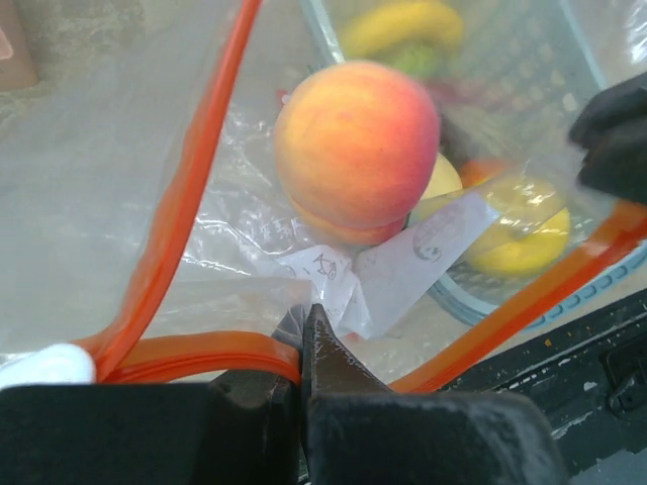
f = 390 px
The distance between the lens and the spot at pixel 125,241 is 14.0 inches.
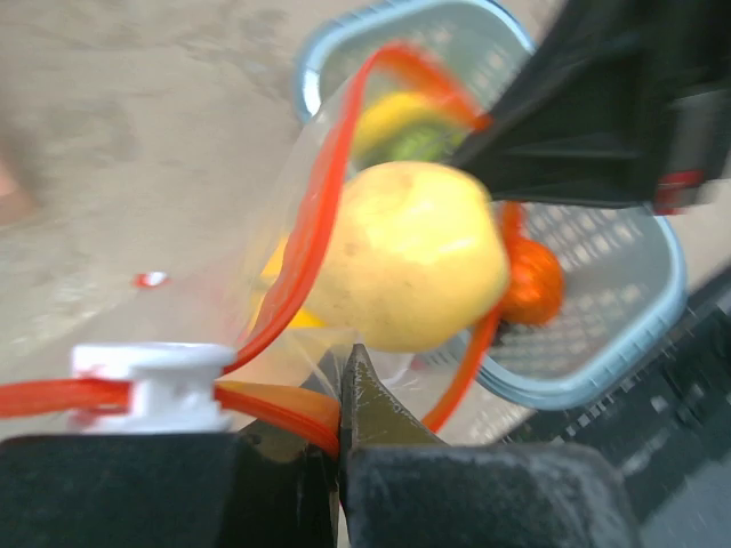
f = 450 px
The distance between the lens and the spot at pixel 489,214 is 6.6 inches.
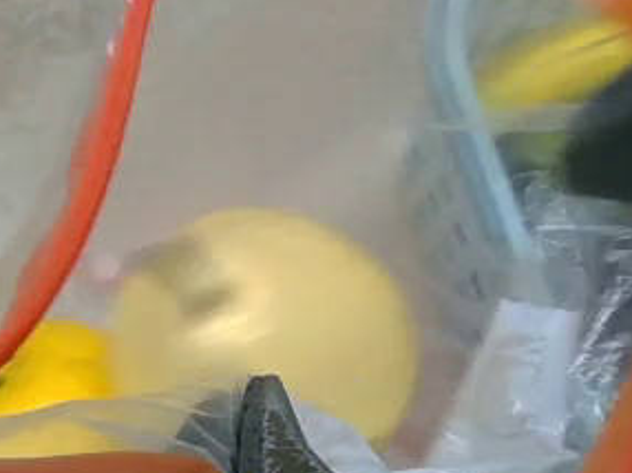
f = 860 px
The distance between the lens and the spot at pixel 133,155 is 18.0 inches.
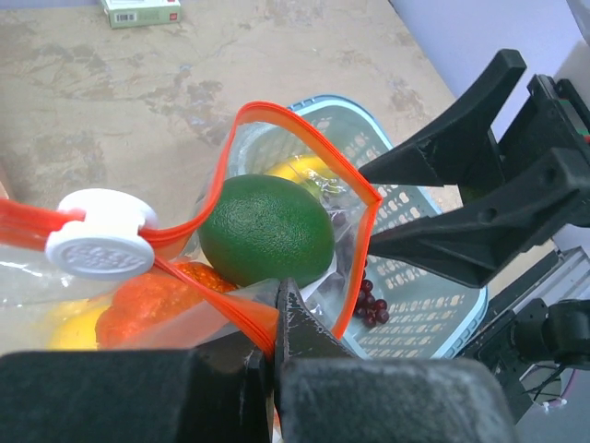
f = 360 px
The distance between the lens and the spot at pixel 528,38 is 26.6 inches.
